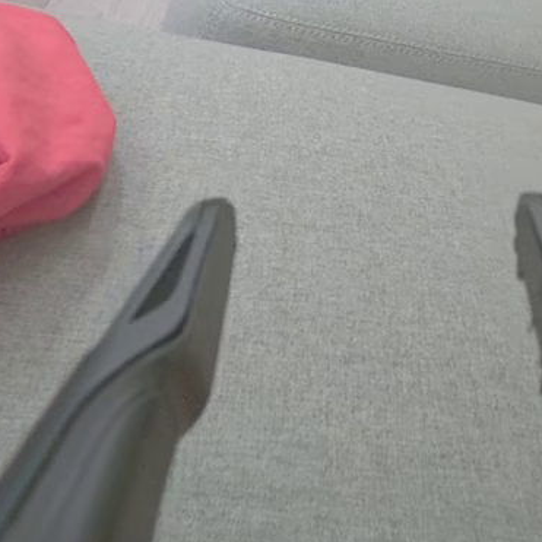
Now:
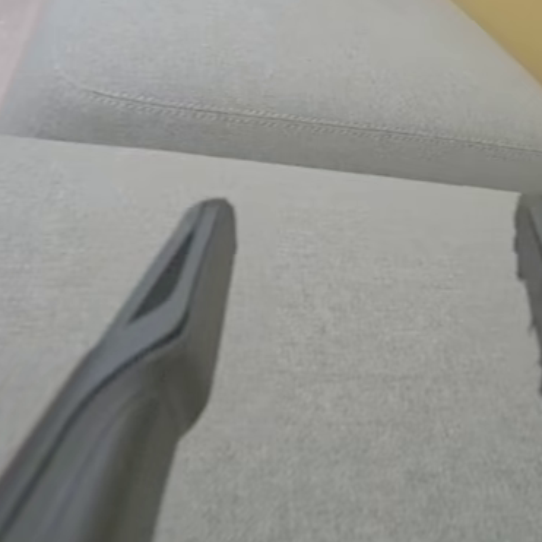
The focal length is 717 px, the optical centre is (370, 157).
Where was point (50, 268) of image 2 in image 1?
[232, 124]
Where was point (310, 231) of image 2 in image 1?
[441, 124]
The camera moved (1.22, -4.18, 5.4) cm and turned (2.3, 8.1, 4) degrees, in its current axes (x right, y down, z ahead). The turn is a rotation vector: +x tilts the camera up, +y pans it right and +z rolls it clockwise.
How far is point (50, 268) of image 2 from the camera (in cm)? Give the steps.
Same point in image 1: (232, 124)
Lens distortion: small
Without the rotation = (232, 124) rotated by (-2.3, -8.1, -4) degrees = (122, 166)
Parallax in y = 166 − 268 = -102 px
Pixels from centre = 166 − 157 = 9 px
Depth = (focal length × move down − pixels from centre × move ahead) ÷ parallax = (717 × (-4.18) − 9 × 5.4) ÷ (-102) = (-2997.06 − 48.6) ÷ (-102) = -3045.66 ÷ (-102) = 29.9 cm
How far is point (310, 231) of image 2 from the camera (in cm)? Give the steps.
Same point in image 1: (441, 124)
Lens distortion: small
Without the rotation = (441, 124) rotated by (-2.3, -8.1, -4) degrees = (338, 152)
Parallax in y = 152 − 231 = -79 px
Pixels from centre = 152 − 157 = -5 px
Depth = (focal length × move down − pixels from centre × move ahead) ÷ parallax = (717 × (-4.18) − (-5) × 5.4) ÷ (-79) = (-2997.06 − (-27)) ÷ (-79) = -2970.06 ÷ (-79) = 37.6 cm
